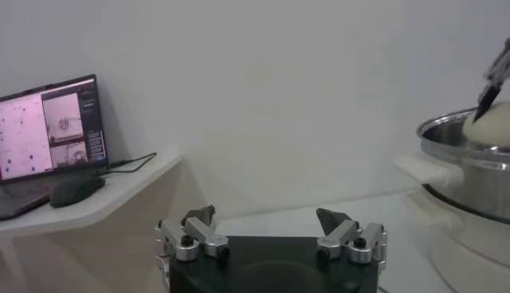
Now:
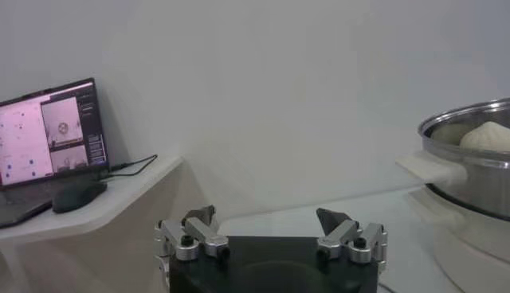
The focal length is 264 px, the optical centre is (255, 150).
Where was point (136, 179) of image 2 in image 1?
[135, 176]
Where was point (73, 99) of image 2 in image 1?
[74, 95]
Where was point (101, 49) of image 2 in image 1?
[103, 46]
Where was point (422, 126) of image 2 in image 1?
[421, 127]
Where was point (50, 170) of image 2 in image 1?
[50, 166]
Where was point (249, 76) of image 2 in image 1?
[250, 75]
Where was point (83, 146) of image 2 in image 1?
[83, 143]
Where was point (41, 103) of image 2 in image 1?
[42, 99]
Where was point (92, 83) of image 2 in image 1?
[94, 79]
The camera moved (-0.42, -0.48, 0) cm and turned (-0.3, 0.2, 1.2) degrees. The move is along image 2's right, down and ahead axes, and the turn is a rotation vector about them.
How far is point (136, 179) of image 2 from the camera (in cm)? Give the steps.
Same point in image 1: (135, 176)
Lens distortion: small
With the camera's turn undone = (135, 176) rotated by (0.3, -0.2, -1.2) degrees = (135, 177)
Disparity in y = 177 - 179 = -2 px, too small to triangulate
Depth by eye ≈ 55.7 cm
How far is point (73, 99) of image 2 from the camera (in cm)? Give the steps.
Same point in image 1: (74, 95)
Lens distortion: small
With the camera's turn undone = (74, 95) rotated by (0.3, -0.2, -1.2) degrees = (71, 97)
Disparity in x = 71 - 73 = -2 px, too small to triangulate
Depth by eye ≈ 68.6 cm
